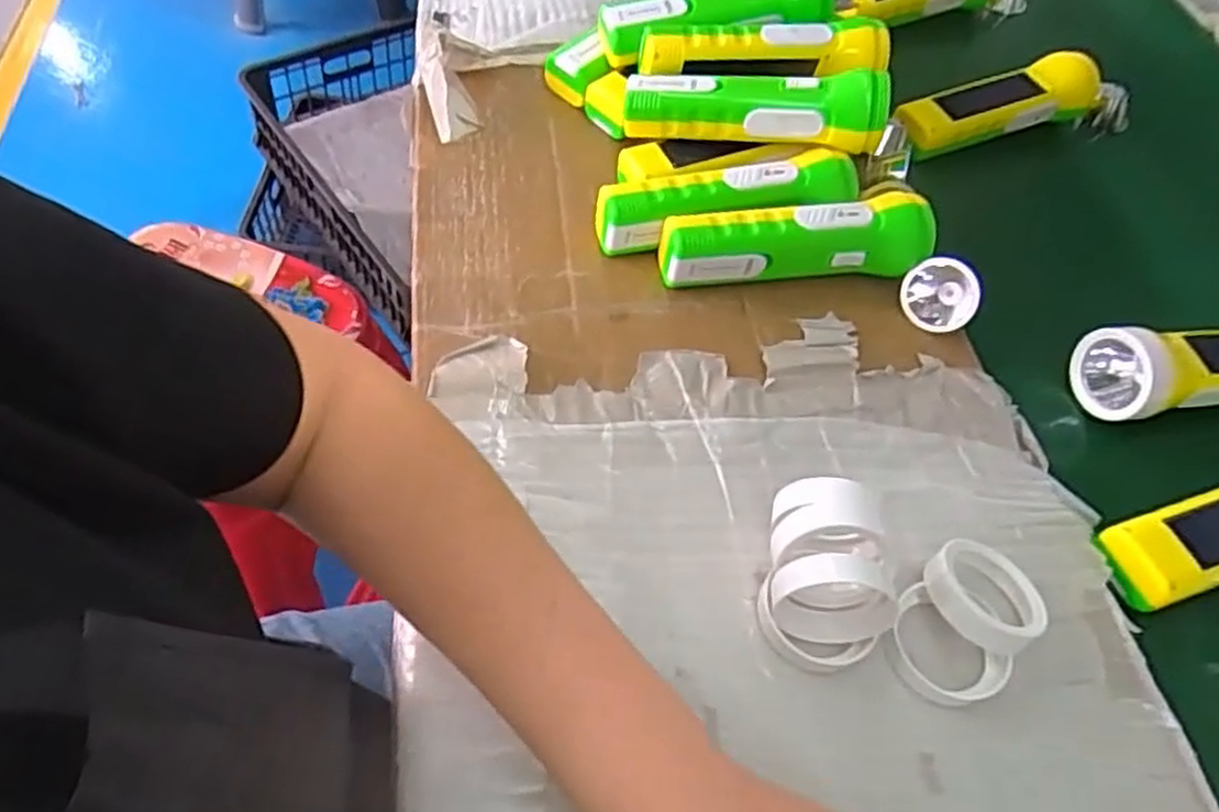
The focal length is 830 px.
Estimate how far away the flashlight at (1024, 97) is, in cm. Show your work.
Edges: (893, 119), (1122, 87)
Actual span ≈ 16.8 cm
Span in pixels = √((1122 - 893)² + (119 - 87)²) = 231 px
Depth = focal length · actual span / span in pixels = 830 · 16.8 / 231 = 60.4 cm
